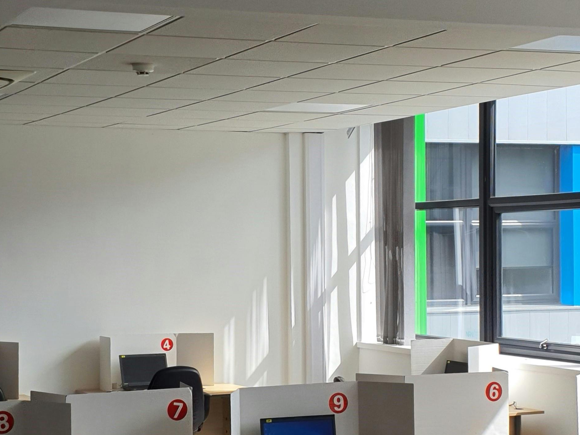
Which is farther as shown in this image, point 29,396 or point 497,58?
point 29,396

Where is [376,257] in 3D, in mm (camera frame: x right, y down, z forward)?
(749, 352, 10020)

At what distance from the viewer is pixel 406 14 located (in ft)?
15.0

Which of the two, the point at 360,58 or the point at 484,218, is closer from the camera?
the point at 360,58

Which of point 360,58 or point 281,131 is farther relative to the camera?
point 281,131

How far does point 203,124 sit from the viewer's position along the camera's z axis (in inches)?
349

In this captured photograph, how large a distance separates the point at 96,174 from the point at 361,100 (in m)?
2.42

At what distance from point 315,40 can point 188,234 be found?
4.20 metres

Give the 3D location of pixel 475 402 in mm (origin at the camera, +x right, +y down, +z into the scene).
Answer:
(1005, 1006, 6261)

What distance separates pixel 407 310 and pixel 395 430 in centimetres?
395

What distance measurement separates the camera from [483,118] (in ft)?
30.7

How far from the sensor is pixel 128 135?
9093 mm

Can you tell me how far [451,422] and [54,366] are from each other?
3.73 metres

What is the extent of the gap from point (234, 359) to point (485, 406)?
3.56 m

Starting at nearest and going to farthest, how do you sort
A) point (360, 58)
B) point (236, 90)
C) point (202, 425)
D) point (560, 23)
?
1. point (560, 23)
2. point (360, 58)
3. point (236, 90)
4. point (202, 425)

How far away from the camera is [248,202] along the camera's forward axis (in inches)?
377

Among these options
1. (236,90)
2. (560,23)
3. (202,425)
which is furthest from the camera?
(202,425)

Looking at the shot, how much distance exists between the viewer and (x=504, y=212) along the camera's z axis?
9204 mm

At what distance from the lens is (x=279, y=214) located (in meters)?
9.72

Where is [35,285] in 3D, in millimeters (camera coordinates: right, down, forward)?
(-1955, 522, 8771)

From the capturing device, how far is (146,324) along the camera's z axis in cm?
913

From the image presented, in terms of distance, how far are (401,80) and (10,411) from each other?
2995 mm

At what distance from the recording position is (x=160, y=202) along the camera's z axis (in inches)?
364
